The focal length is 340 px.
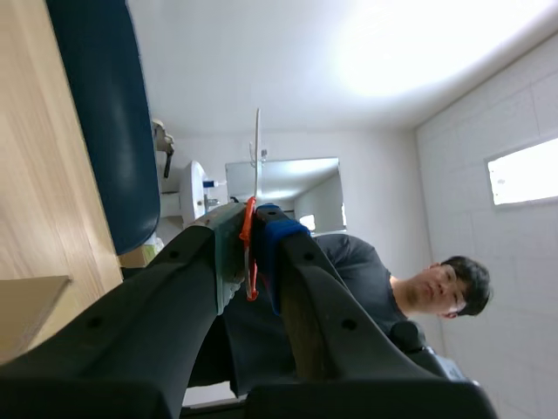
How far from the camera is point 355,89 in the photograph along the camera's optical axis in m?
2.172

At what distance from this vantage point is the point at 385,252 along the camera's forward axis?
9.369 feet

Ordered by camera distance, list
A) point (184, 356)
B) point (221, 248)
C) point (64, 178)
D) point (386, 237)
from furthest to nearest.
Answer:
1. point (386, 237)
2. point (64, 178)
3. point (221, 248)
4. point (184, 356)

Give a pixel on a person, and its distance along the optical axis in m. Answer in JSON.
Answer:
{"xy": [418, 288], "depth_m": 1.108}

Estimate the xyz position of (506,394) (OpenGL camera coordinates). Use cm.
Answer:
(142.7, -119.9, -215.5)

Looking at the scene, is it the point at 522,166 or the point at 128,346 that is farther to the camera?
the point at 522,166

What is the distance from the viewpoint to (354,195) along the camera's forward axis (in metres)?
2.889

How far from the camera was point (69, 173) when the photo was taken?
0.419 metres

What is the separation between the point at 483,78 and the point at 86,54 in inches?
90.53

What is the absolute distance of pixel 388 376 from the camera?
0.055 metres

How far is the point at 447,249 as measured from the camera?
265.4 centimetres

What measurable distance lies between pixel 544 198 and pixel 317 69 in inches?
55.14

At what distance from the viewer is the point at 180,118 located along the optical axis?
7.931 ft

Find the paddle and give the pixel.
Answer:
[257, 147]

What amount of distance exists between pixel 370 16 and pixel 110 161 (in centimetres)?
137.1

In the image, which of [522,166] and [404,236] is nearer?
[522,166]

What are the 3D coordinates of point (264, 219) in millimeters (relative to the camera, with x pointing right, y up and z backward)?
(-6, -4, -110)

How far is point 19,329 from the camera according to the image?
15.8 cm

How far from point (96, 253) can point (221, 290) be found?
17.85 inches
